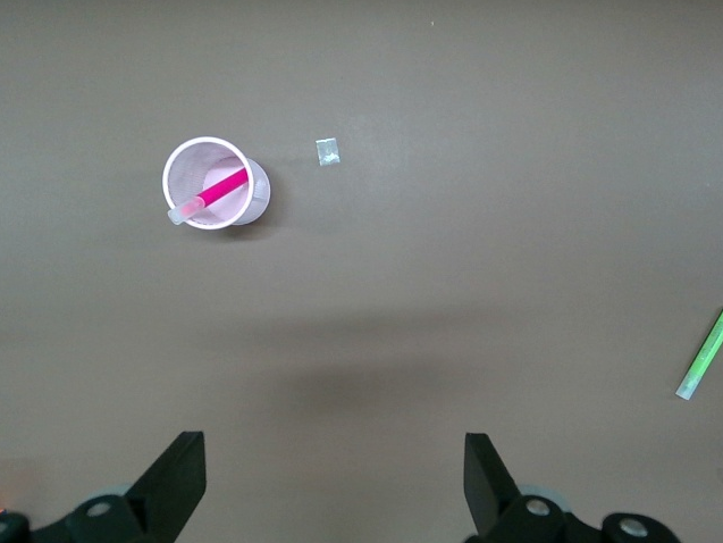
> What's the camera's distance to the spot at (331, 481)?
568 mm
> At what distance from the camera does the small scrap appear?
521 mm
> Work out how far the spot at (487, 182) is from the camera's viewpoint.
525 mm
